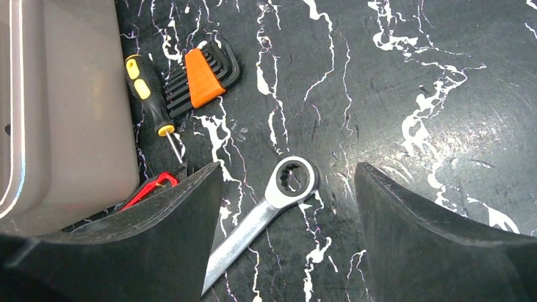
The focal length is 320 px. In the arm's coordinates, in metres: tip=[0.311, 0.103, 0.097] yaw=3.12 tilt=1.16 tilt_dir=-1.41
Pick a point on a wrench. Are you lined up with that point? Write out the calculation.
Wrench: at (281, 198)
Going straight down, the gripper lands at: (334, 183)
Gap right in the picture ≈ -0.037 m
Gap up in the picture ≈ -0.010 m
Picture right, in the arm's axes = (cos(yaw), sin(yaw)) = (cos(3.12), sin(3.12)) = (-1.000, 0.022)
Picture up, in the arm's axes = (-sin(yaw), cos(yaw)) = (-0.022, -1.000)
Move = gap right × picture right + gap up × picture up = -0.037 × (-1.000, 0.022) + (-0.010) × (-0.022, -1.000) = (0.037, 0.009) m
New position = tip + move = (0.311, 0.103) + (0.037, 0.009) = (0.348, 0.112) m
Distance to move = √(0.037² + 0.009²) = 0.038 m
Lined up (within 0.02 m)? 0.038 ≥ 0.02, so no
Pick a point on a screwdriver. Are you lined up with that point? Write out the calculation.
Screwdriver: at (143, 81)
Going straight down, the gripper lands at: (334, 183)
Gap right in the picture ≈ -0.163 m
Gap up in the picture ≈ 0.096 m
Picture right, in the arm's axes = (cos(yaw), sin(yaw)) = (cos(3.12), sin(3.12)) = (-1.000, 0.022)
Picture up, in the arm's axes = (-sin(yaw), cos(yaw)) = (-0.022, -1.000)
Move = gap right × picture right + gap up × picture up = -0.163 × (-1.000, 0.022) + 0.096 × (-0.022, -1.000) = (0.161, -0.100) m
New position = tip + move = (0.311, 0.103) + (0.161, -0.100) = (0.472, 0.003) m
Distance to move = √(0.161² + (-0.100)²) = 0.190 m
Lined up (within 0.02 m)? 0.190 ≥ 0.02, so no
